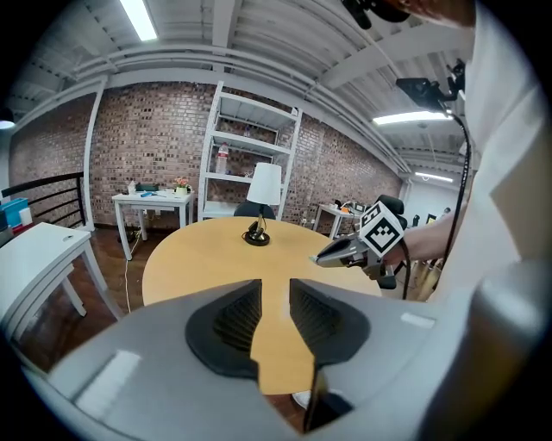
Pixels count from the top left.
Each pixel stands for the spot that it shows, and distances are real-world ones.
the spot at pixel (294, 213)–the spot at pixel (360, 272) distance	2.06 m
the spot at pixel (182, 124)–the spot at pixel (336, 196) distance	3.23 m
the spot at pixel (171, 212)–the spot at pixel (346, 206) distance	3.20 m
